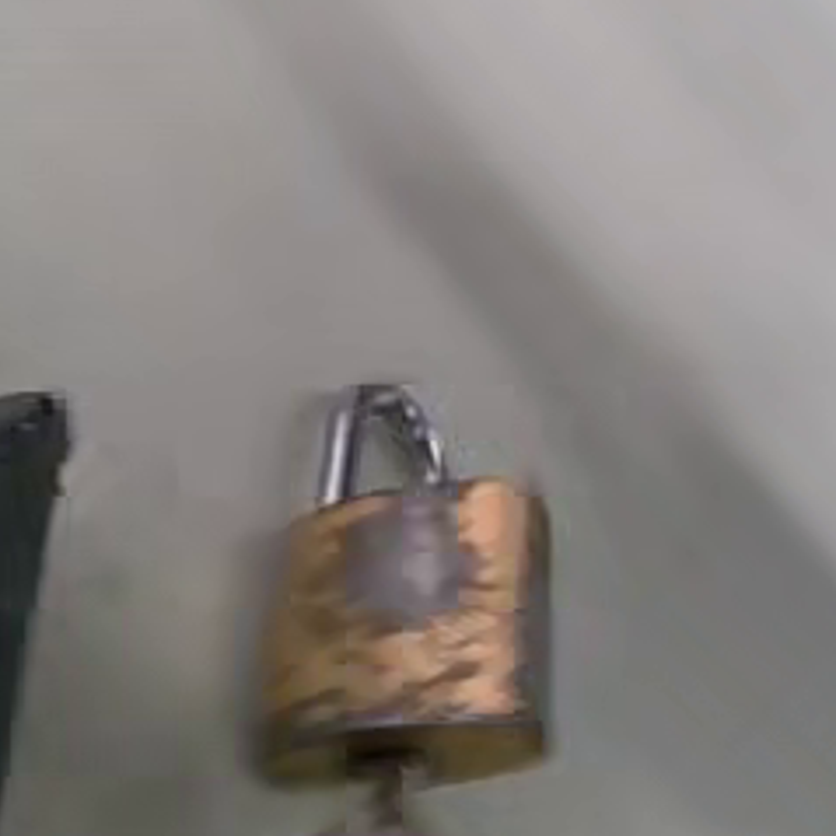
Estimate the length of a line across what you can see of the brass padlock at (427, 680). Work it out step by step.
Actual size: about 2.2 cm
Opposite edges: (264, 680), (547, 680)
Size in the image = 547 - 264 = 283 px
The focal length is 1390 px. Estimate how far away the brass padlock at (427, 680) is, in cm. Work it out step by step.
Depth = focal length * actual size / size in the image = 1390 * 2.2 / 283 = 10.8 cm
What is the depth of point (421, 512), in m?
0.114
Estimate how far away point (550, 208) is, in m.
0.189
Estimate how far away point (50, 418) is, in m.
0.093
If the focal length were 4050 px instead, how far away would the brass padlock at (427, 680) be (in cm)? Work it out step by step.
Depth = focal length * actual size / size in the image = 4050 * 2.2 / 283 = 31.5 cm
